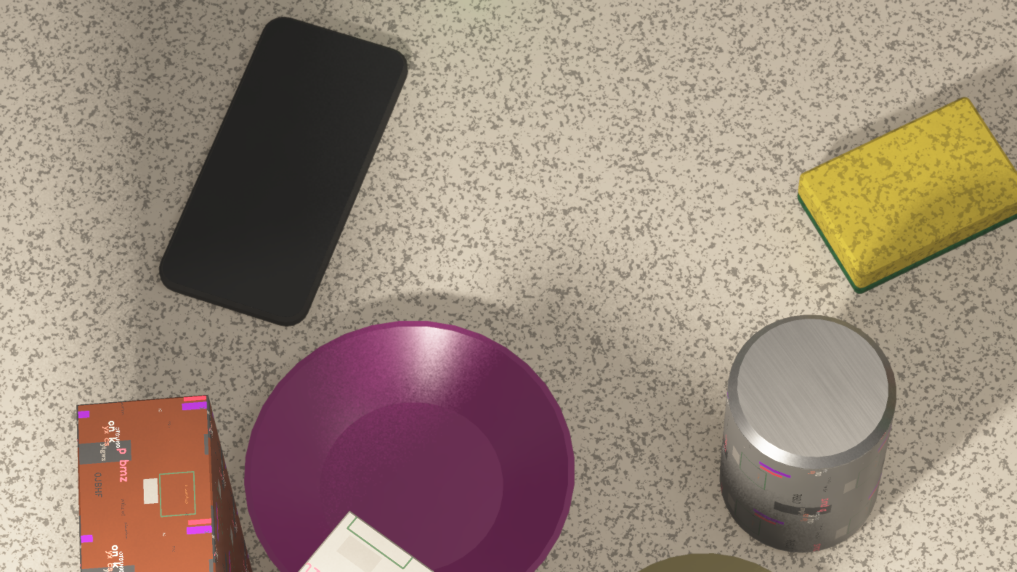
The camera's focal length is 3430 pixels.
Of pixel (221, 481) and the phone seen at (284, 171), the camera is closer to pixel (221, 481).
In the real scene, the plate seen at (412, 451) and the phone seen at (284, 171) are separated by 16 cm, point to point.
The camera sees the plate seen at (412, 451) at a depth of 160 cm.
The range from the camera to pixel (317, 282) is 164 cm.
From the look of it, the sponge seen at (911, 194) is 163 cm from the camera.
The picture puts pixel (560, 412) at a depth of 159 cm.
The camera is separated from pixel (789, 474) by 150 cm.
